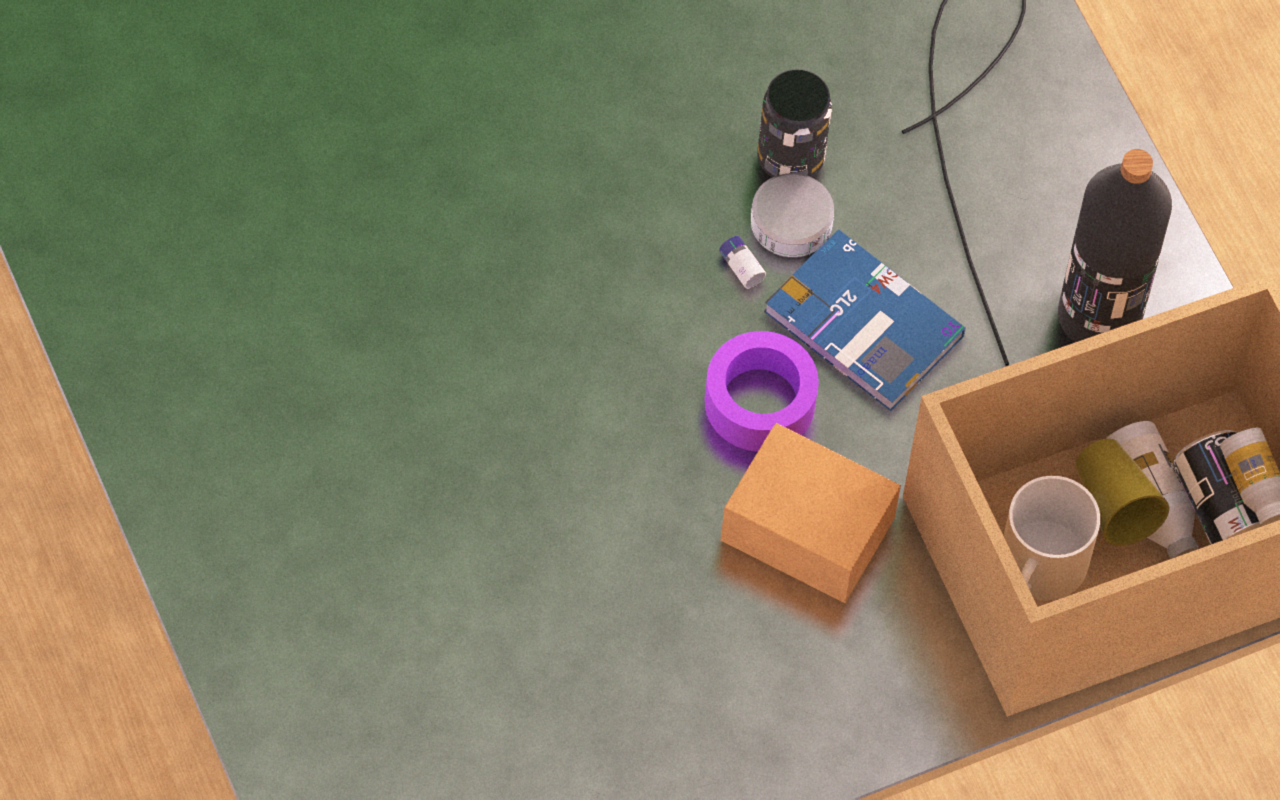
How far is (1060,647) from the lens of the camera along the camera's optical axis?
4853 mm

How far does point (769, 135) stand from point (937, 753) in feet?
2.224

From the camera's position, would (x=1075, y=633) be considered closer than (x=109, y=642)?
Yes

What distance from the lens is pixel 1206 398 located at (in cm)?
512.3

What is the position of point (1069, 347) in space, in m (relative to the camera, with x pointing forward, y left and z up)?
(4.904, -0.420, 0.051)

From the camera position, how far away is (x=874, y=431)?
16.737ft

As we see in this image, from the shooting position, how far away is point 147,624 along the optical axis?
5984mm

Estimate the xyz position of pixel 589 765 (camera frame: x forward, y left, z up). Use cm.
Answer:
(492.1, 5.0, -35.8)

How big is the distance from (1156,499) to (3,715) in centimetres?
159.5

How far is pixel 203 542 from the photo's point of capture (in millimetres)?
5016

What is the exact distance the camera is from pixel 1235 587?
489.9 centimetres

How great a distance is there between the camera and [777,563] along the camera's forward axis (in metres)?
5.014

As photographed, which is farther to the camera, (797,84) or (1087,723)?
(1087,723)

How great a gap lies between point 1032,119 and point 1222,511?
539 millimetres

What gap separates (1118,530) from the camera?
5.000 metres

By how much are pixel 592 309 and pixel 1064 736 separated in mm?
1095

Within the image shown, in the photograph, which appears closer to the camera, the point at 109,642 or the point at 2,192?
the point at 2,192
